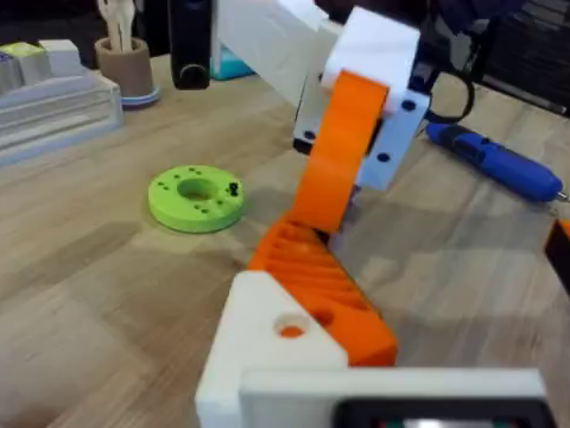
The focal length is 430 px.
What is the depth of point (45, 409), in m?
0.255
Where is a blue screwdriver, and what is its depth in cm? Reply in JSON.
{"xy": [531, 180], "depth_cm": 55.1}
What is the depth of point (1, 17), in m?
2.533
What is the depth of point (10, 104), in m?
0.418
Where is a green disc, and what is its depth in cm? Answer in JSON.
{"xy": [196, 190], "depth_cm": 43.3}
